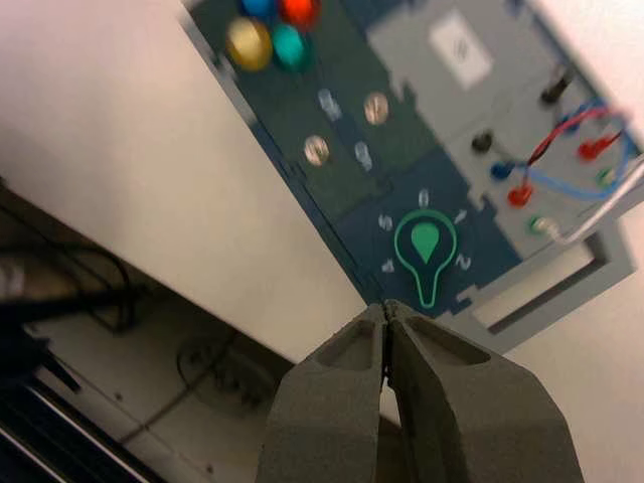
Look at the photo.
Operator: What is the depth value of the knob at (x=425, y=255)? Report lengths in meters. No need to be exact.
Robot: 0.28 m
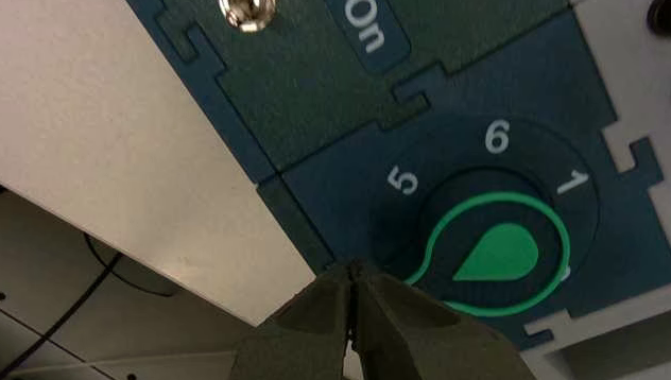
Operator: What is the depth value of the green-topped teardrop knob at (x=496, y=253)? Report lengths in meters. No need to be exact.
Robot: 0.13 m
